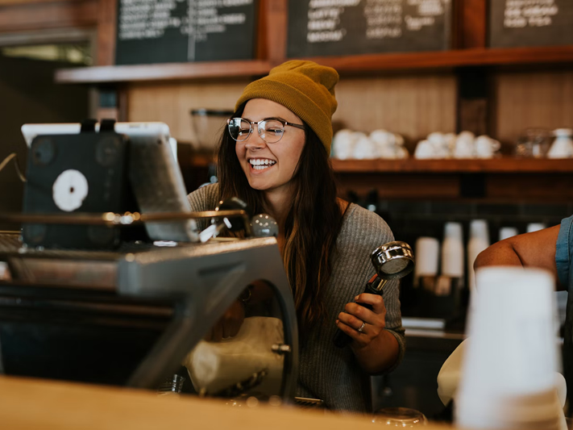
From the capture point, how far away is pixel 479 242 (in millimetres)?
2652

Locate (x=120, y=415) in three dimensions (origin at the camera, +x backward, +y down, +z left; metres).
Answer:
(-0.52, 0.17, 0.14)

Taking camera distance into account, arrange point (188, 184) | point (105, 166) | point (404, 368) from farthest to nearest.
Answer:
point (188, 184) > point (404, 368) > point (105, 166)

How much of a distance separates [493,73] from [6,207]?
9.75 ft

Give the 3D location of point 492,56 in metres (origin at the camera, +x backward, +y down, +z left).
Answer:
(-2.56, -0.66, -0.86)

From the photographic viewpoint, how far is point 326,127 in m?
1.64

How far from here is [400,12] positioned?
2789 mm

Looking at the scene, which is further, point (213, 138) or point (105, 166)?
point (213, 138)

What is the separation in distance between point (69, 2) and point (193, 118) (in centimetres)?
108

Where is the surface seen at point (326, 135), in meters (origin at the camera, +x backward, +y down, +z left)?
(-1.65, -0.22, -0.11)

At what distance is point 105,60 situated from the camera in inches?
128

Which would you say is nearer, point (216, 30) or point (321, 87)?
point (321, 87)

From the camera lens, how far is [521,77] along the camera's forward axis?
2776 mm

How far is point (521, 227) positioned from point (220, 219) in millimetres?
2197

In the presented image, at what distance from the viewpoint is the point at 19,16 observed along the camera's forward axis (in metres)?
3.45

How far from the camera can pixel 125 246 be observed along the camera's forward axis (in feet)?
2.84

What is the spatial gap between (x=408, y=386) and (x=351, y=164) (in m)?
0.97

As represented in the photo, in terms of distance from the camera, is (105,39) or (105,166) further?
(105,39)

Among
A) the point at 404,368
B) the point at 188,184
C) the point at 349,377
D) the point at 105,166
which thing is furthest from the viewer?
the point at 188,184

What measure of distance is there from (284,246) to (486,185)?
1.53 metres

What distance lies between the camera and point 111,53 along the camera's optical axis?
10.6 feet

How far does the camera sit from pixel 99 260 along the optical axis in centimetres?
67

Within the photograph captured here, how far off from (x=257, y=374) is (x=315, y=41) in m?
2.31
